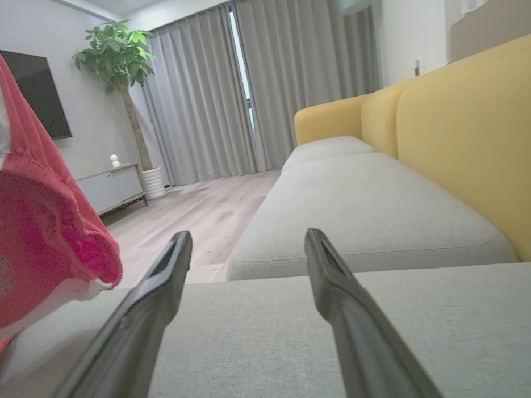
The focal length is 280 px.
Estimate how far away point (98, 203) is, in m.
2.429
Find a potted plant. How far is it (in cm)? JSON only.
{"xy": [116, 51], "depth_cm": 284.1}
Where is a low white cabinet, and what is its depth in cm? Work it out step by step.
Pixel: (108, 188)
Endpoints: (106, 171), (117, 206)
Size in the image = sqrt((117 - 106)^2 + (206 - 171)^2) = 37 px
Physical size: about 34.5 cm
Distance from the camera = focal length * physical size / size in the image = 280 * 34.5 / 37 = 261.1 cm
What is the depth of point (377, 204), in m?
0.665
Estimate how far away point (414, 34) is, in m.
1.774
